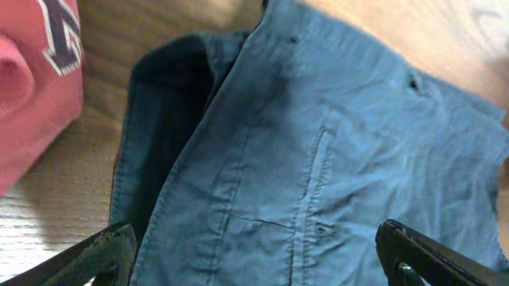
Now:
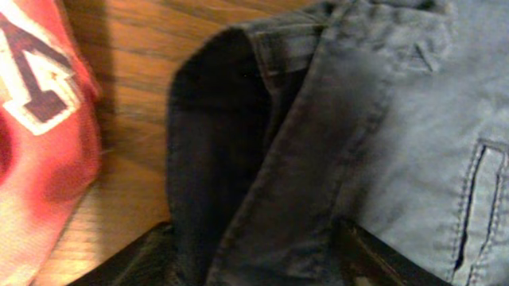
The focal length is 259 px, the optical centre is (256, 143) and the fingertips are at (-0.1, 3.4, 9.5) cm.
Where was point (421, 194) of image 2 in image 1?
[291, 153]
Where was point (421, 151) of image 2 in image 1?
[293, 127]
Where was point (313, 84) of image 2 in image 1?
[236, 70]
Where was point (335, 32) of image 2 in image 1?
[249, 44]
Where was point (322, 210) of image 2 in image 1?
[237, 155]
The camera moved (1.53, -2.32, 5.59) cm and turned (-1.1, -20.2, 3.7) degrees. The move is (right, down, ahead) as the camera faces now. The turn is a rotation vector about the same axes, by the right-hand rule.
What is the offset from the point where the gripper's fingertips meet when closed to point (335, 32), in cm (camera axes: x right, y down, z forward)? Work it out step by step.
In image 1: (249, 44)
Lens distortion: small
Corrected for the turn = (249, 44) rotated by (1.1, 20.2, -3.7) degrees = (337, 31)
Shift in x = 337 - 335 = 2 px, too small to triangulate
Depth by eye ≈ 9.1 cm
Right of the camera = (x - centre x) * depth / focal length = (335 - 256) * 9.1 / 259 = 2.8 cm
Down from the camera = (y - centre y) * depth / focal length = (32 - 143) * 9.1 / 259 = -3.9 cm
From the fingertips = (right, down, depth) - fingertips = (2.8, -3.9, 9.1) - (-0.1, 3.4, 9.5) = (2.9, -7.3, -0.4) cm
Is that point where the fingertips would close? no
